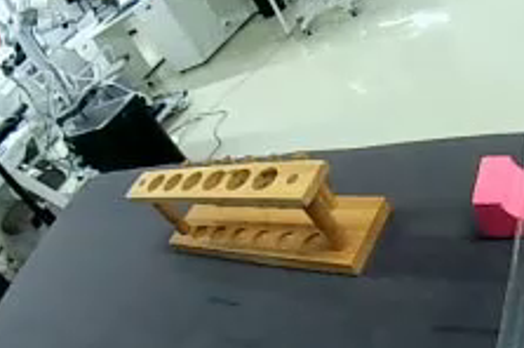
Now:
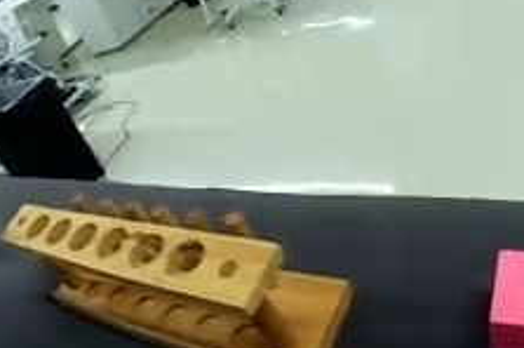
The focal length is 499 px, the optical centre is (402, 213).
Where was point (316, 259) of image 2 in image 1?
[362, 186]
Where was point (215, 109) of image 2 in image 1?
[301, 110]
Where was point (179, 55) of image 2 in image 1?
[261, 64]
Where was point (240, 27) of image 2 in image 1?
[317, 32]
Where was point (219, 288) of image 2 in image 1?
[287, 190]
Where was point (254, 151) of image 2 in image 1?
[342, 145]
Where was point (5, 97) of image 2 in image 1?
[97, 117]
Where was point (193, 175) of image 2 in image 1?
hidden
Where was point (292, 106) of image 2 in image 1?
[374, 101]
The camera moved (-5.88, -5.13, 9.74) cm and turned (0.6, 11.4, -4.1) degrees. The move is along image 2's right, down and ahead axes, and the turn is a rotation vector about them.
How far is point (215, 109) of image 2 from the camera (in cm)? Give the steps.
In image 1: (301, 110)
Lens distortion: too large to triangulate
Estimated depth ~ 211.8 cm
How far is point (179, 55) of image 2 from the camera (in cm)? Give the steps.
In image 1: (261, 64)
Lens distortion: too large to triangulate
Estimated depth ~ 270.6 cm
